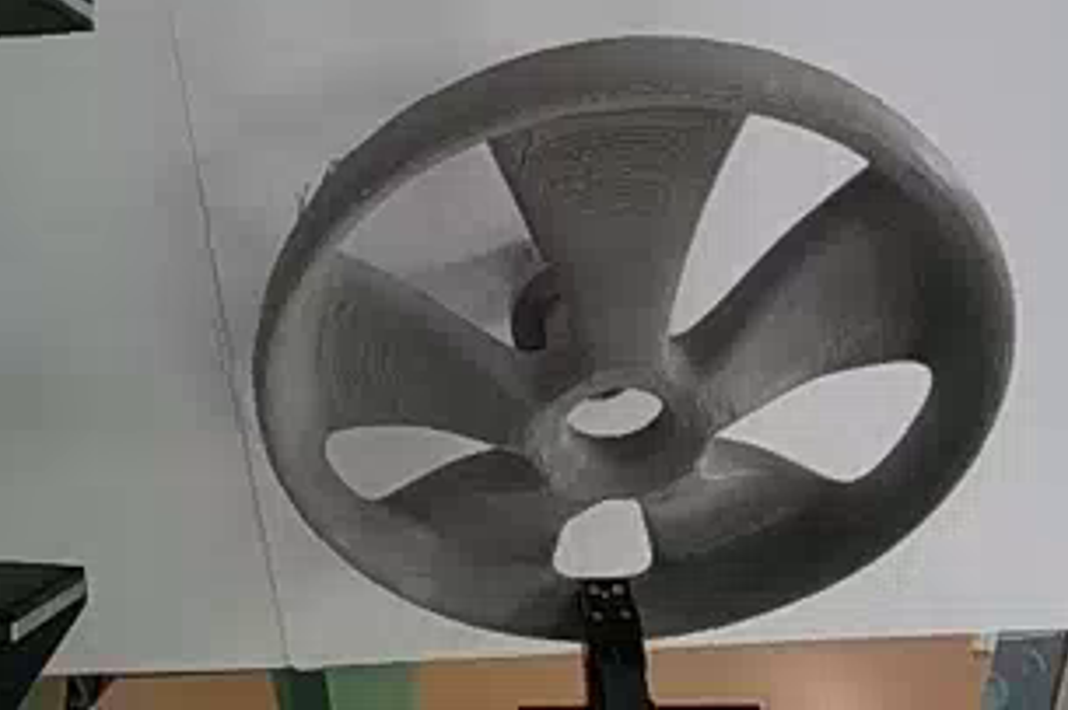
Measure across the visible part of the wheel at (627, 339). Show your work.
Physical size ≈ 26.4 cm
Edges: (260, 339), (1010, 339)
Size in the image = 1010 − 260 = 750 px
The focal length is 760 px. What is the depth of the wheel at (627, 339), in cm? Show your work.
Depth = focal length × physical size ÷ size in the image = 760 × 26.4 ÷ 750 = 26.8 cm
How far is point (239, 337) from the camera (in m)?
0.447
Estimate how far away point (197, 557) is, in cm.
50.4
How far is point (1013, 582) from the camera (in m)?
0.515
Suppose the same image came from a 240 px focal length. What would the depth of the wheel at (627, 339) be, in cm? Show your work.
Depth = focal length × physical size ÷ size in the image = 240 × 26.4 ÷ 750 = 8.4 cm
